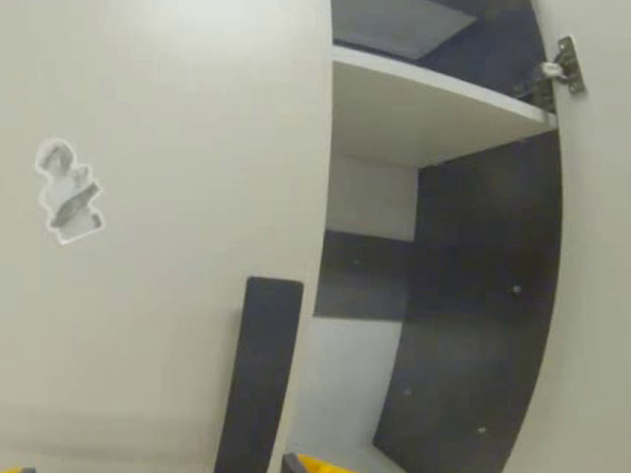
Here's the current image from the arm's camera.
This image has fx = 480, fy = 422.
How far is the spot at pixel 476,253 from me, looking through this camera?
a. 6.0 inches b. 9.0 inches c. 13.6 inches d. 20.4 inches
d.
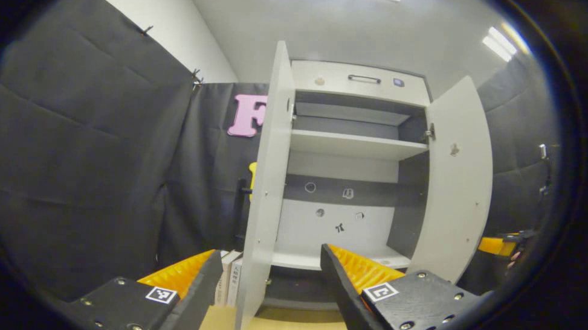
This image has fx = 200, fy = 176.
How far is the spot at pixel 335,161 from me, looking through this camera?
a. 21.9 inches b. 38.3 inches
a.
